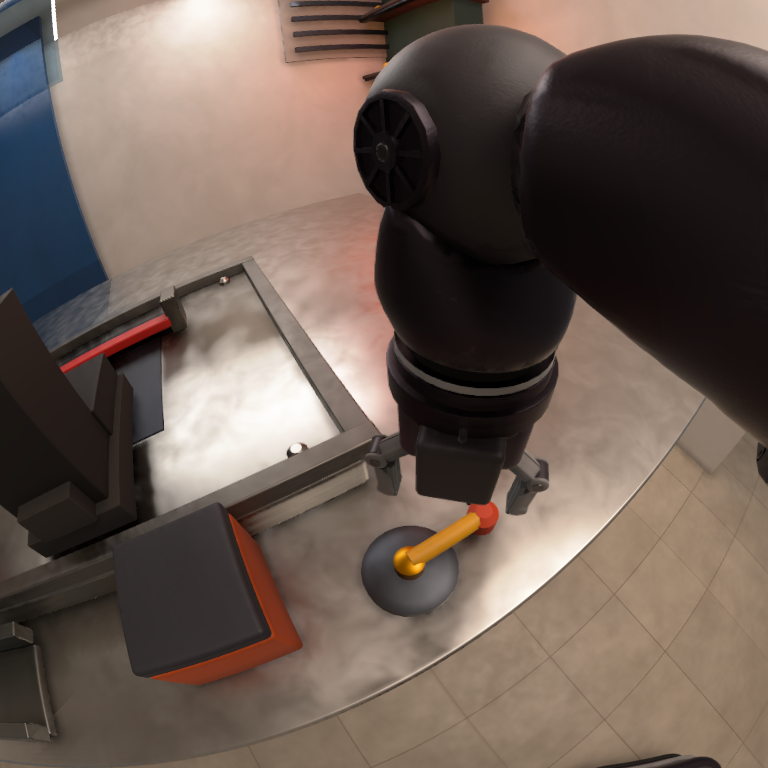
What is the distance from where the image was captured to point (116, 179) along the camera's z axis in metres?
1.247

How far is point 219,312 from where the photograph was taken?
605 mm

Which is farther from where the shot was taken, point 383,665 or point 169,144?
point 169,144

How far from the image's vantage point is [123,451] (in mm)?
340

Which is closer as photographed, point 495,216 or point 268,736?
point 495,216

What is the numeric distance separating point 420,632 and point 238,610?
0.522ft

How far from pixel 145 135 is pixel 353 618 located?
2.097 metres

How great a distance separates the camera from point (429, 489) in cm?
13.7

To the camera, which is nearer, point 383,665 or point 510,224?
point 510,224

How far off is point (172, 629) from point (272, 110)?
214.0 cm

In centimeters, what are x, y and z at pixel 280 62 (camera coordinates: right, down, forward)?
(-55.3, -171.8, 129.3)

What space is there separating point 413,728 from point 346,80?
113.64 inches

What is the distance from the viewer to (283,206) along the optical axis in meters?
1.849

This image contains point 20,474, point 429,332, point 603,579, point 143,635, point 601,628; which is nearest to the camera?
point 429,332

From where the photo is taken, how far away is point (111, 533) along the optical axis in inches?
11.29

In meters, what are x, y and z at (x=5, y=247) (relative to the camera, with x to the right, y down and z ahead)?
(-1.992, -0.718, 0.997)

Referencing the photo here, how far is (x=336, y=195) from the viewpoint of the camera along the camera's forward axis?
1968 mm

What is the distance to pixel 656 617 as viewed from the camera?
30.89 inches

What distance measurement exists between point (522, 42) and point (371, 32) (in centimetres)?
231.4

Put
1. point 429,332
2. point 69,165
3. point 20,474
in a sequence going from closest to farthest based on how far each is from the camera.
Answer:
1. point 429,332
2. point 20,474
3. point 69,165

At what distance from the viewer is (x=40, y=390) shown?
0.219 metres

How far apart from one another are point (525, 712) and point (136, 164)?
9.035 ft

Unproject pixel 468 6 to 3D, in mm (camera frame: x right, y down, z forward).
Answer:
(401, -1790, 964)
